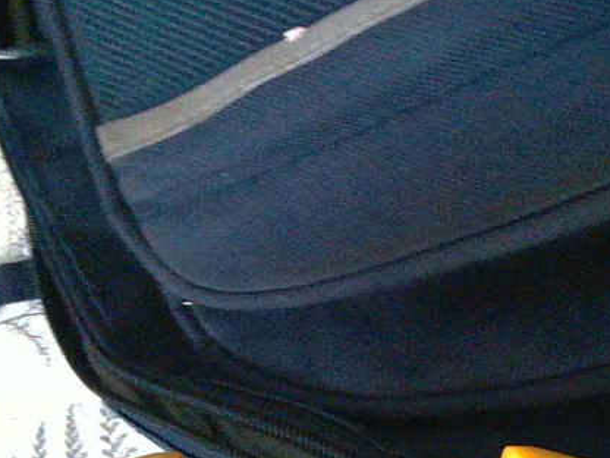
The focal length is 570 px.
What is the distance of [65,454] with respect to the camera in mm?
222

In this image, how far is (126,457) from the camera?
207 mm

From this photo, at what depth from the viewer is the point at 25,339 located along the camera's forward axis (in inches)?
9.54

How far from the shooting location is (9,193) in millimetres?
262

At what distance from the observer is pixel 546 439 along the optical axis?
0.125 meters

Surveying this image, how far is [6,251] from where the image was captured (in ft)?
0.842
